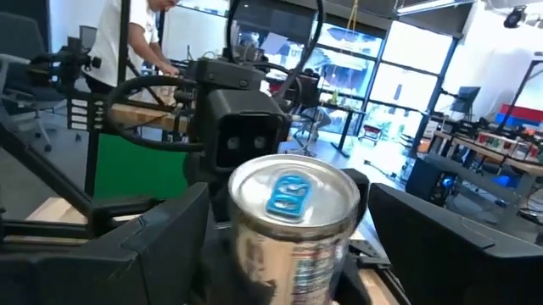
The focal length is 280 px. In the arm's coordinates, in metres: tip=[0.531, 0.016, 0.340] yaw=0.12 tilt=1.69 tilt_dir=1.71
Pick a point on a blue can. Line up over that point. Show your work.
Blue can: at (293, 199)
Going straight down, the gripper lands at: (296, 196)
Offset right in the picture ~ -0.001 m
Offset up in the picture ~ -0.003 m
Picture right, in the arm's axes = (cos(yaw), sin(yaw)) = (cos(0.12), sin(0.12)) = (0.993, 0.120)
Picture up, in the arm's axes = (-sin(yaw), cos(yaw)) = (-0.120, 0.993)
Move = offset right * picture right + offset up * picture up = -0.001 * (0.993, 0.120) + (-0.003) * (-0.120, 0.993) = (-0.001, -0.003) m
New position = tip + move = (0.531, 0.016) + (-0.001, -0.003) = (0.530, 0.013) m
Distance to move = sqrt((-0.001)**2 + (-0.003)**2) = 0.003 m
Lined up already (within 0.02 m)? 0.003 < 0.02, so yes
